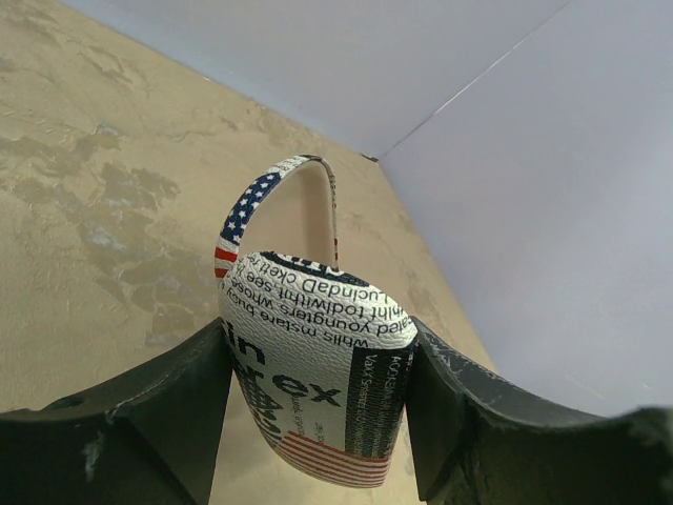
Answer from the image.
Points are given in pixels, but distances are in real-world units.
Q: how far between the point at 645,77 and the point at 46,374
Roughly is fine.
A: Approx. 80 centimetres
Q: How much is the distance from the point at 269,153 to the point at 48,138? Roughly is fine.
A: Approx. 25 centimetres
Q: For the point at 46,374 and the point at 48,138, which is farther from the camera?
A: The point at 48,138
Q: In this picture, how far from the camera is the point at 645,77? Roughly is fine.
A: Approx. 61 centimetres
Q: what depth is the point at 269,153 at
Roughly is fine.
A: Approx. 48 centimetres
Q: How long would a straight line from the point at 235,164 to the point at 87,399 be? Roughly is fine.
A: Approx. 36 centimetres
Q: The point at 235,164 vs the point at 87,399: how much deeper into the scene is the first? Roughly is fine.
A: Approx. 33 centimetres
